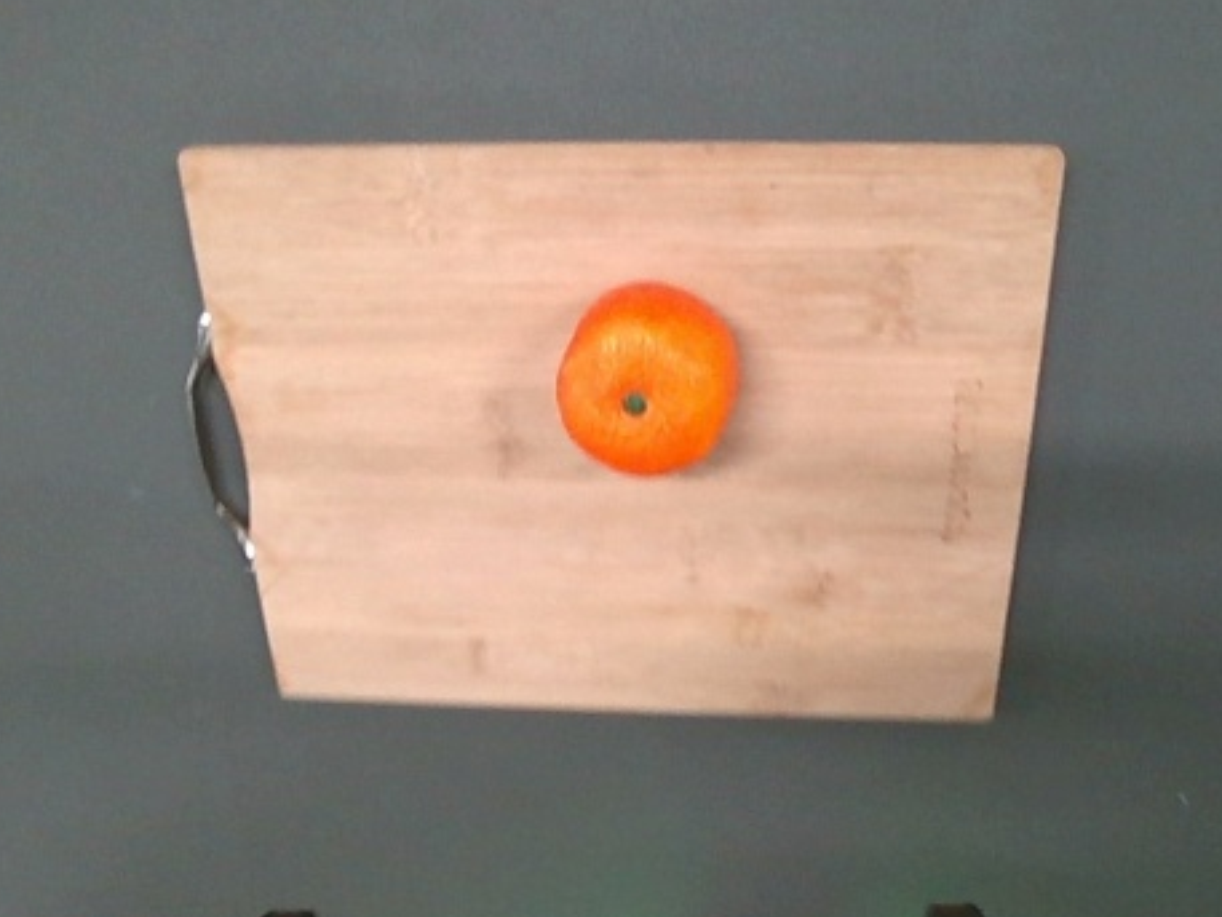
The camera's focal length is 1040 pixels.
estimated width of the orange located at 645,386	6cm
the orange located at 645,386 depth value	36cm
